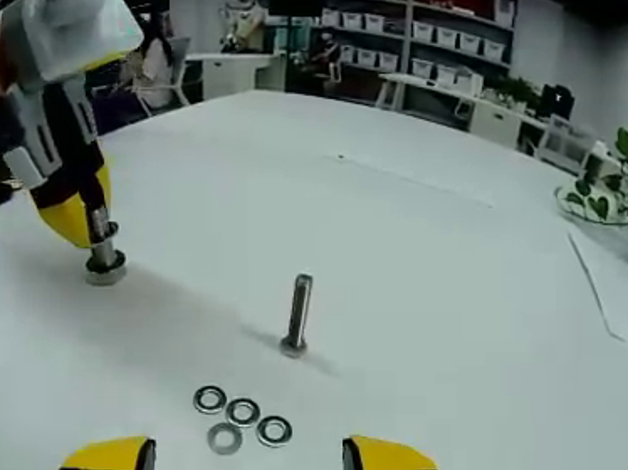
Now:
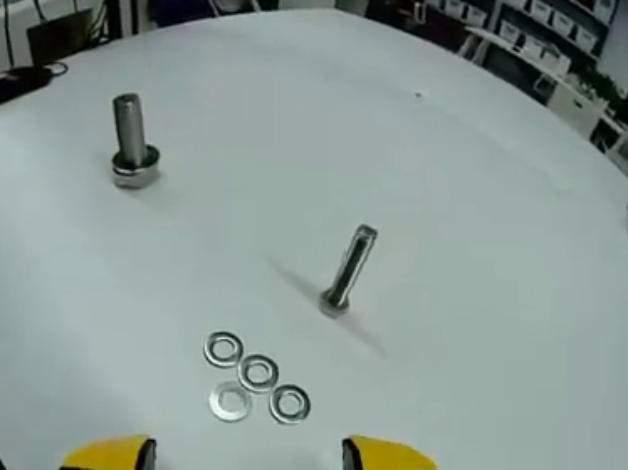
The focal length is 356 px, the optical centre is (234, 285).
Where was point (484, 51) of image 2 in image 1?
[401, 94]
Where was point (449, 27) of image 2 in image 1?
[364, 79]
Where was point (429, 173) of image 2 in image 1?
[358, 223]
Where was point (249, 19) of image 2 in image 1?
[180, 115]
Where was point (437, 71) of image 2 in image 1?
[358, 129]
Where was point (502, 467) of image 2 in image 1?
[483, 442]
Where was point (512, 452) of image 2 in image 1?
[489, 427]
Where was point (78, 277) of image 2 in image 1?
[71, 363]
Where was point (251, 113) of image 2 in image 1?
[195, 204]
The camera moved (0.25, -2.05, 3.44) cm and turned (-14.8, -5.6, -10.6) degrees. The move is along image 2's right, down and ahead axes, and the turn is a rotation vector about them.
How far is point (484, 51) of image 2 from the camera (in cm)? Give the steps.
Same point in image 1: (401, 94)
Lens distortion: too large to triangulate
Estimated depth ~ 280.0 cm
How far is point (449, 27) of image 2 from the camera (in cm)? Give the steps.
Same point in image 1: (364, 79)
Lens distortion: too large to triangulate
Estimated depth ~ 303.3 cm
